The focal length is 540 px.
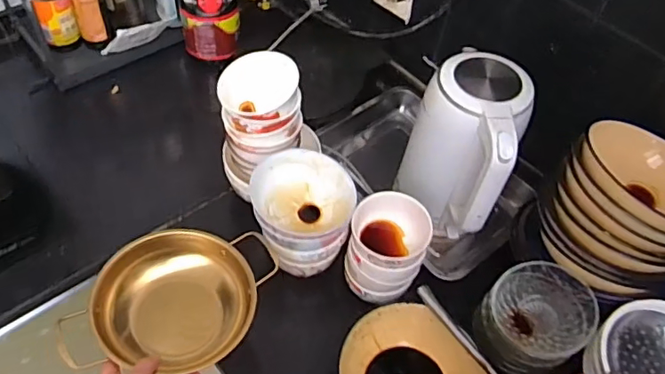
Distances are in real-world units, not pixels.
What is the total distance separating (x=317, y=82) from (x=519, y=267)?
1.668 ft

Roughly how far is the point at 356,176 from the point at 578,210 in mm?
358

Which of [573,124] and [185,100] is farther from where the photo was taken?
[185,100]

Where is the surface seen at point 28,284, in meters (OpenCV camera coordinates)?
(-0.483, 0.155, 0.831)

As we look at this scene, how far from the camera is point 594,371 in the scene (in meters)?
0.712

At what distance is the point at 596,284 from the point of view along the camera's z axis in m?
0.702

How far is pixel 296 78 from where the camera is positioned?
76.5cm

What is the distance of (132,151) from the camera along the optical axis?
1250 millimetres

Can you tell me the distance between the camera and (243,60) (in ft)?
2.563

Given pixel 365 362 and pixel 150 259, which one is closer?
pixel 150 259

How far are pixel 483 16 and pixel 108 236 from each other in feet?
3.142

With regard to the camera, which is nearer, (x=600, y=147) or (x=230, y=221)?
(x=600, y=147)

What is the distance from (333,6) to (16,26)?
25.10 inches

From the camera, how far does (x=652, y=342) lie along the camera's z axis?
2.397ft

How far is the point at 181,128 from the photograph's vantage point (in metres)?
1.267

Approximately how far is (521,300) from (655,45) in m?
0.367

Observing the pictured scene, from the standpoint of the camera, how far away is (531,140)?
90.9 centimetres

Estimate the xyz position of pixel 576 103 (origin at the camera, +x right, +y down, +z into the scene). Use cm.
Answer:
(36.0, -12.4, 82.7)

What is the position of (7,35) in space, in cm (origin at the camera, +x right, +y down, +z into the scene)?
(-64.0, -29.9, 103.6)

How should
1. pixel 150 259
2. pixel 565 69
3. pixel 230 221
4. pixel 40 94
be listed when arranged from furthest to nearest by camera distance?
1. pixel 40 94
2. pixel 230 221
3. pixel 565 69
4. pixel 150 259

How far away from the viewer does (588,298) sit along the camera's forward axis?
708mm

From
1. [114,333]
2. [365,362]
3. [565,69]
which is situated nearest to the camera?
[114,333]

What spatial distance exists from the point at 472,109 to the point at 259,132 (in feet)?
0.951
